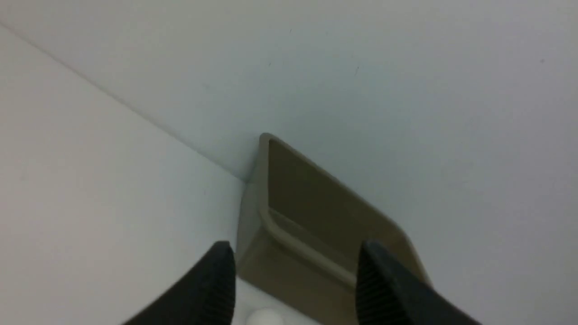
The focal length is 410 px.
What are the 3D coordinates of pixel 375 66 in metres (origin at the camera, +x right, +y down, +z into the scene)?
(0.117, -0.139, 0.560)

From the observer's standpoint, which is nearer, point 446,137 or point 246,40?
point 246,40

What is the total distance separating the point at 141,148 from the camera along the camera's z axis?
1.692 ft

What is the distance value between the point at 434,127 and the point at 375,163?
0.102m

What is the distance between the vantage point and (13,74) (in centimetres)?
45.4

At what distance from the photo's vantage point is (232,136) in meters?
0.601

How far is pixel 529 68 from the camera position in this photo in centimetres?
57.6

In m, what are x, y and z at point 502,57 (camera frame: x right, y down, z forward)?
(0.293, -0.152, 0.566)

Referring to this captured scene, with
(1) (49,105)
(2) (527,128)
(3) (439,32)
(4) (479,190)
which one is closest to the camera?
(1) (49,105)

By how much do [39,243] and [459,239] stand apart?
25.44 inches

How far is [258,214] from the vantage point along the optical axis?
16.05 inches

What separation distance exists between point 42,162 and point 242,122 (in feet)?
0.874

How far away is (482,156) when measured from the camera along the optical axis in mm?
646

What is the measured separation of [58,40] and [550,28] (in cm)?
64.5

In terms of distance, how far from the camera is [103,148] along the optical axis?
18.34 inches

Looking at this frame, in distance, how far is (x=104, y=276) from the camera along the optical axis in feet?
1.135

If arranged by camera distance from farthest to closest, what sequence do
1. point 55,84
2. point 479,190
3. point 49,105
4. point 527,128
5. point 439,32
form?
point 479,190
point 527,128
point 439,32
point 55,84
point 49,105

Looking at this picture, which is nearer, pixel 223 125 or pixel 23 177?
pixel 23 177

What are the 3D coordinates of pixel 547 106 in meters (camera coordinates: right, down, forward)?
(0.380, -0.091, 0.607)

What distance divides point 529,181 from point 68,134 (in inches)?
26.62

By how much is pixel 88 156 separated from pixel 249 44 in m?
0.241

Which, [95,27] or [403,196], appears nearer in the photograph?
[95,27]

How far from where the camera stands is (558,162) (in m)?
0.660
